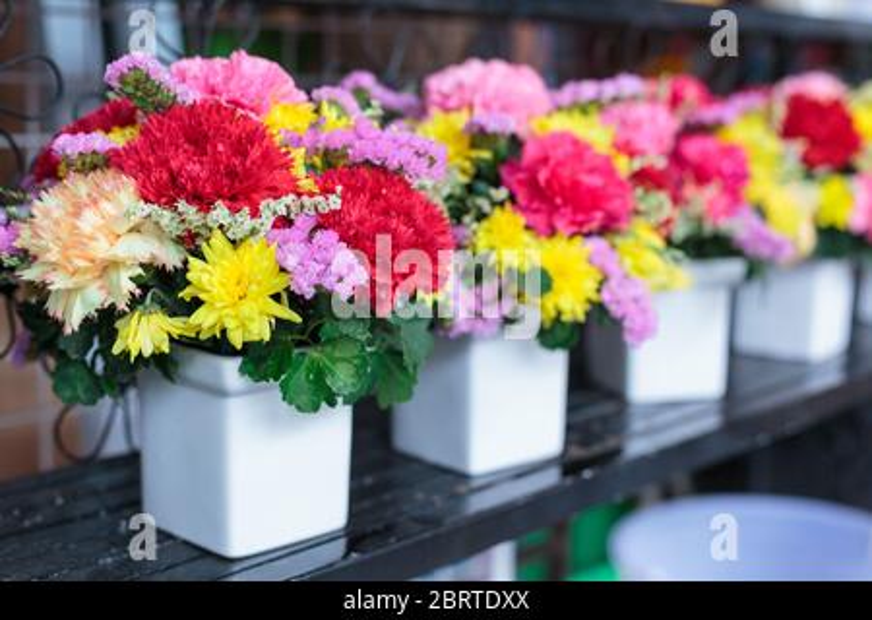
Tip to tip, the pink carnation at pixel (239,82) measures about sixty-nine millimetres.
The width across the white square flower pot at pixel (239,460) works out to eighty-nine millimetres.
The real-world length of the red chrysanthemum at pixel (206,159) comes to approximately eighty-three millimetres.
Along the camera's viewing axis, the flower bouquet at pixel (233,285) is eight hundred thirty-four millimetres out.
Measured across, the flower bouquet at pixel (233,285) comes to two hundred eight millimetres.
